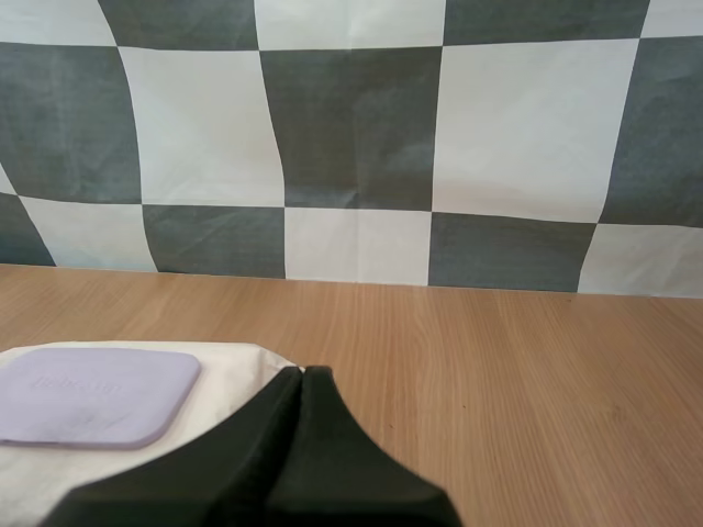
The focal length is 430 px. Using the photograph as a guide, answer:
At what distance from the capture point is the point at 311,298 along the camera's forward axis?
0.43 m

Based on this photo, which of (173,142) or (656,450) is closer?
(656,450)

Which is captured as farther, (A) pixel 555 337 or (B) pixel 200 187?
(B) pixel 200 187

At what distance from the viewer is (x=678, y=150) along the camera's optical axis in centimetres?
36.5

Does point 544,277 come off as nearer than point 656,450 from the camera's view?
No

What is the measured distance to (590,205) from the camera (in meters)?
0.40

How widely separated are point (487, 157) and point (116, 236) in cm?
40.9

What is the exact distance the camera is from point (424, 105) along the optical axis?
381 millimetres

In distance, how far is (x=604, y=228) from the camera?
408 mm

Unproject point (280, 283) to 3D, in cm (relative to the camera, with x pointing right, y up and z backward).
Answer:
(-7.8, -1.7, -45.5)

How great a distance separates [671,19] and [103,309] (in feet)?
1.82

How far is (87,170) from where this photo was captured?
45.6cm

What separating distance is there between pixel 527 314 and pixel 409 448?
19.6 centimetres

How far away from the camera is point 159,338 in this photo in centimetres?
38.0

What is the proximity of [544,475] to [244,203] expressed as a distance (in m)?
0.36

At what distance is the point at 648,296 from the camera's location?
1.419 ft

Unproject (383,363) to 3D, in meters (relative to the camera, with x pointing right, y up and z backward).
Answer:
(0.025, -0.079, -0.352)

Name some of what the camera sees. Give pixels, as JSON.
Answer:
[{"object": "lid", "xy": [97, 395]}]
